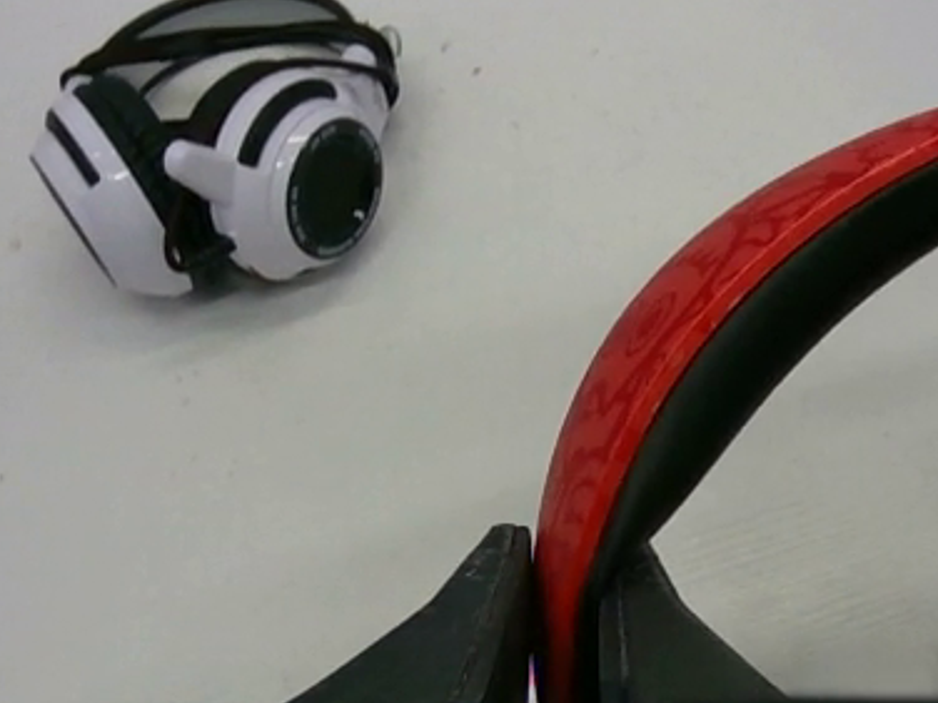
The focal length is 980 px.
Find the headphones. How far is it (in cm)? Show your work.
Pixel: (263, 183)
Opposite edges: (34, 164), (387, 113)
Apparent size = sqrt((387 - 34)^2 + (164 - 113)^2) = 357 px
Real size: about 16.1 cm
Distance = focal length * real size / apparent size = 980 * 16.1 / 357 = 44.2 cm
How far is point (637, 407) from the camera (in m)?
0.111
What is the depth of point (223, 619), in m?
0.409
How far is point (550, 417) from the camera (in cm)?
45.7
